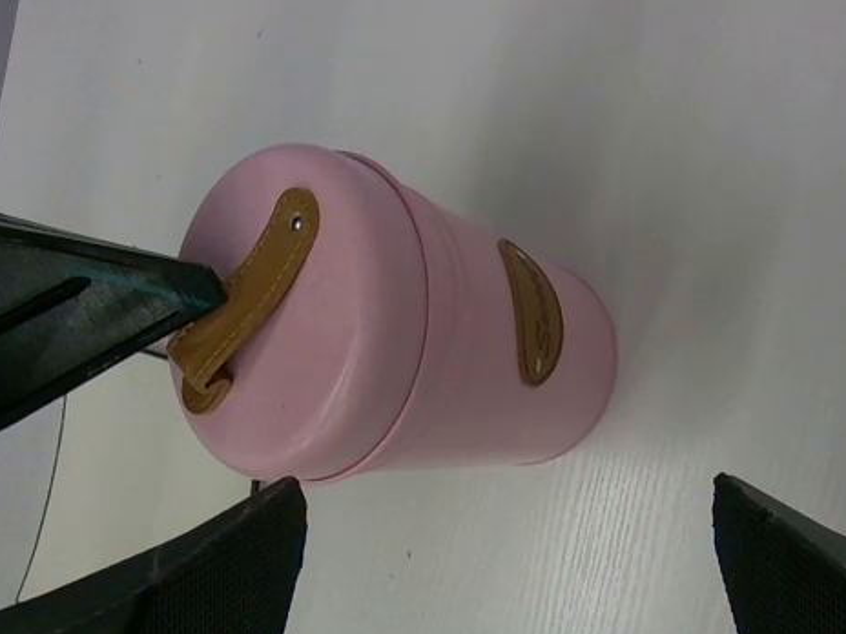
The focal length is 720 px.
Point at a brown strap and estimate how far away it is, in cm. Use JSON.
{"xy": [208, 343], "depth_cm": 21.2}
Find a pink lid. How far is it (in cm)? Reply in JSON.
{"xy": [325, 374], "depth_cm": 20.0}
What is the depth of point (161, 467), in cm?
48.5
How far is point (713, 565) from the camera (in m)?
0.316
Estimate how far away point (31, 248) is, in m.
0.191
